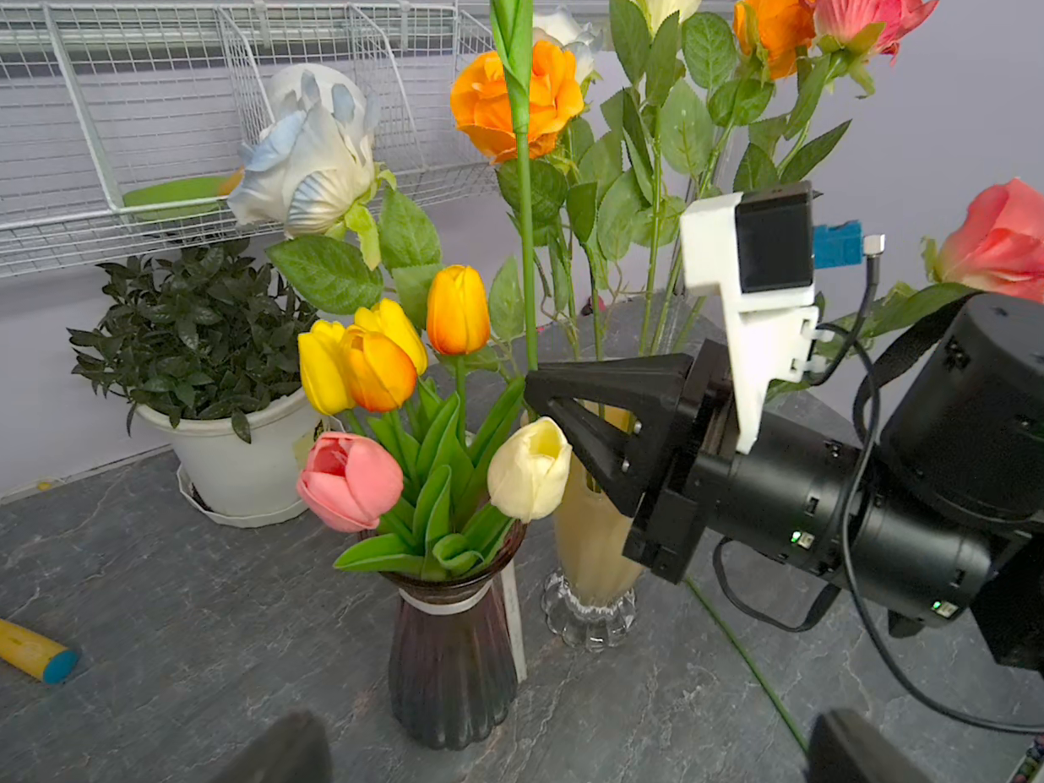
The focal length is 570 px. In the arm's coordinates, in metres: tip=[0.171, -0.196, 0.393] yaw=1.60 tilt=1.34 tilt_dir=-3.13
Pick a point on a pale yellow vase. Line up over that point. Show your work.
Pale yellow vase: pixel (596, 533)
Spot straight below the gripper: below the picture
Gap right in the picture ≈ 0.050 m
Gap up in the picture ≈ 0.222 m
Picture right, in the arm's axes = (cos(yaw), sin(yaw)) = (cos(1.60), sin(1.60)) = (-0.029, 1.000)
Picture up, in the arm's axes = (-sin(yaw), cos(yaw)) = (-1.000, -0.029)
Move = gap right × picture right + gap up × picture up = 0.050 × (-0.029, 1.000) + 0.222 × (-1.000, -0.029) = (-0.223, 0.044) m
Target = tip + move = (0.171, -0.196) + (-0.223, 0.044) = (-0.052, -0.152) m
Distance to move = √((-0.223)² + 0.044²) = 0.227 m
Lined up already (within 0.02 m)? 0.227 ≥ 0.02, so no
